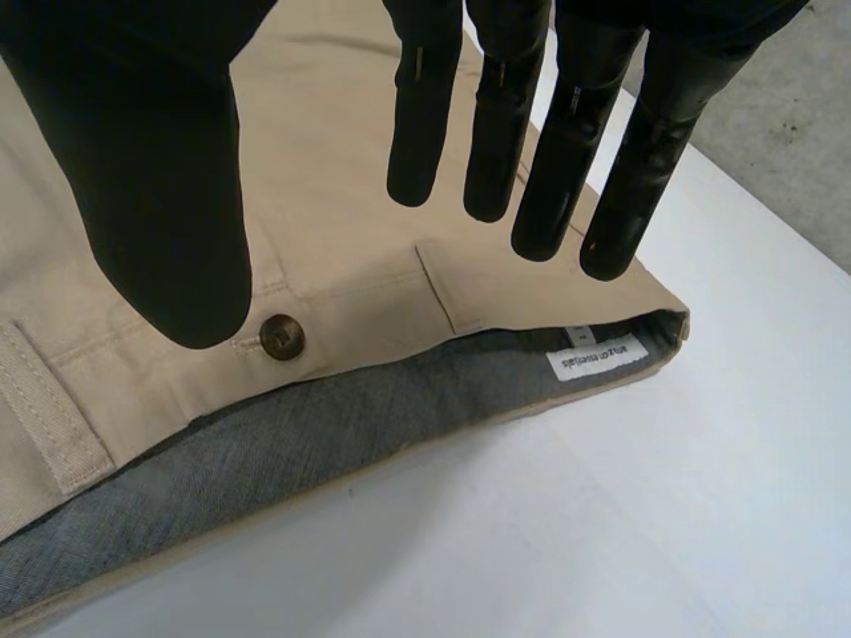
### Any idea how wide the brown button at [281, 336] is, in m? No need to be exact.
approx. 0.02 m

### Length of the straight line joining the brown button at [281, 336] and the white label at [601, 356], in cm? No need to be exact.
approx. 17 cm

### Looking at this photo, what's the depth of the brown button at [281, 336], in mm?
approx. 194 mm

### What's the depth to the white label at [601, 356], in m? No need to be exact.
approx. 0.28 m

